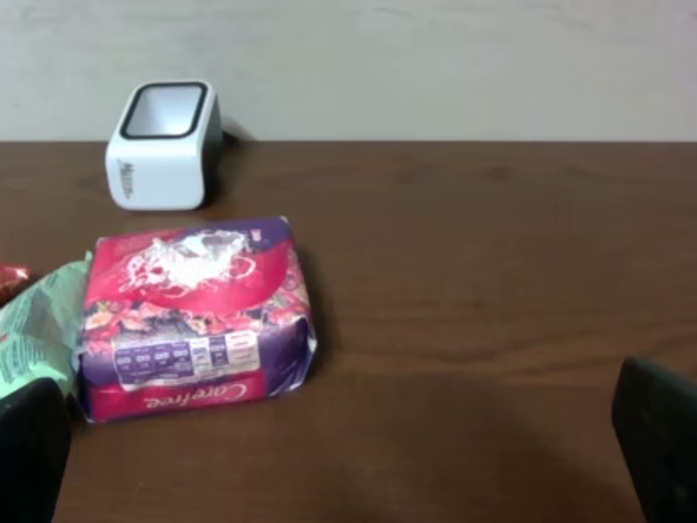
The width of the pink-and-purple packet @ 196,336 is 12.1 cm.
